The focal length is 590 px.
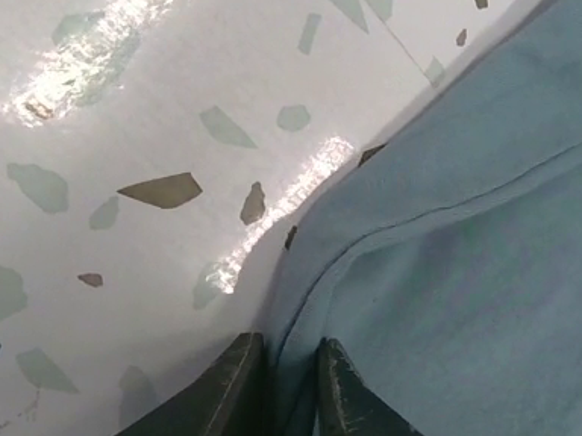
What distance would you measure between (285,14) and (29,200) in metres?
0.074

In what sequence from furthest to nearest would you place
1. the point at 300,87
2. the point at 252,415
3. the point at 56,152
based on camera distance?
the point at 300,87, the point at 56,152, the point at 252,415

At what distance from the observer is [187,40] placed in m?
0.140

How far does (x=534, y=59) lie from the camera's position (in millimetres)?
167

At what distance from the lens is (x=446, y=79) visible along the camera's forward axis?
168 millimetres

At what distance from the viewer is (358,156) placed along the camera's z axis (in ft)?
0.522

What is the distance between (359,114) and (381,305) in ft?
0.169

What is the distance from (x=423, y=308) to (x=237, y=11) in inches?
3.57

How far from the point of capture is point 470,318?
165 mm

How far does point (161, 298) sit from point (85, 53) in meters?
0.057

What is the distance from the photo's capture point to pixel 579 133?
170 mm

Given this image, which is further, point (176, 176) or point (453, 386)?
point (453, 386)

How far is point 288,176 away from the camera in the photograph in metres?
0.152

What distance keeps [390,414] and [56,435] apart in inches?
3.29

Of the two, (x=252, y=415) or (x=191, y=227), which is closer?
(x=252, y=415)

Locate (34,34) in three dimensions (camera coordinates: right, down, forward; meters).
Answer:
(-0.054, -0.038, 0.128)

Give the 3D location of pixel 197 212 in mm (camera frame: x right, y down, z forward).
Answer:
(-22, -1, 144)

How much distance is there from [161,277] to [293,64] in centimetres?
6.2

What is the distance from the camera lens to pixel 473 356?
0.166 m

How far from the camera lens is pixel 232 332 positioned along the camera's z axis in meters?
0.149

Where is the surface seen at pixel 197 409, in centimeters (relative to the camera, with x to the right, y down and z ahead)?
(-1.5, 3.1, 9.3)

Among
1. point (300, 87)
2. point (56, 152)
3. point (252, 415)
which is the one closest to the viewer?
point (252, 415)
